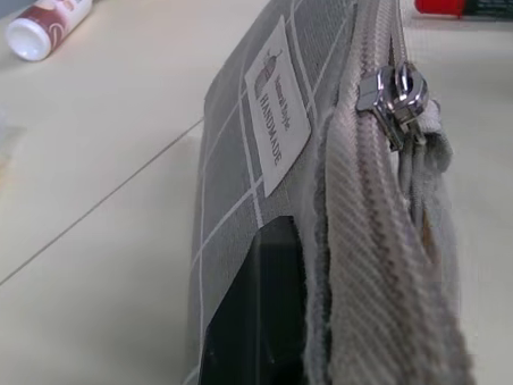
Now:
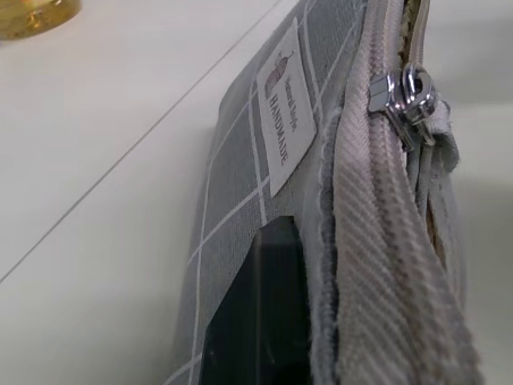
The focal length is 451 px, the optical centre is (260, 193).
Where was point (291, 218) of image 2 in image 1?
on the gripper
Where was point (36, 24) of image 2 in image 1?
out of view
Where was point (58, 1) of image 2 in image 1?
out of view
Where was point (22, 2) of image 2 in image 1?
out of view
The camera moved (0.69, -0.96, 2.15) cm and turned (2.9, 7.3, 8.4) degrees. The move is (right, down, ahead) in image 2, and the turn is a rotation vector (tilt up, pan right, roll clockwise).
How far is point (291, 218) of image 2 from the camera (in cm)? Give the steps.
Same point in image 1: it moves with the camera, so can't triangulate
Depth ≈ 9.3 cm
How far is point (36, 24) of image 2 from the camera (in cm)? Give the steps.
Same point in image 1: out of view, so can't triangulate
Depth ≈ 48.7 cm
